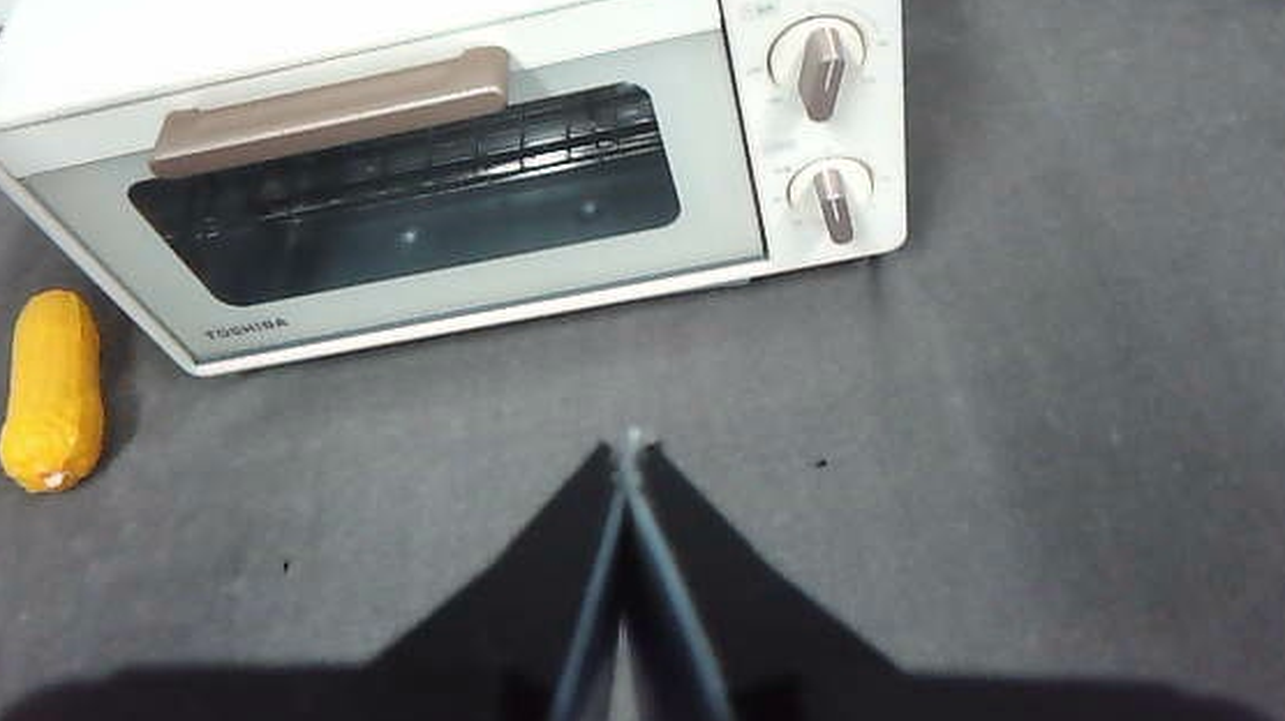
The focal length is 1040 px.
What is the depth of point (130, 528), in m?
0.51
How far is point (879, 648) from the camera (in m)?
0.40
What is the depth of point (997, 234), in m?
0.51
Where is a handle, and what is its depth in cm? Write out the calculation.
Pixel: (456, 88)
Edge pixels: (153, 150), (508, 75)
Span in the image = √((508 − 153)² + (150 − 75)²) = 363 px
True span ≈ 13.4 cm
Depth = focal length × true span ÷ span in the image = 1040 × 13.4 ÷ 363 = 38.4 cm
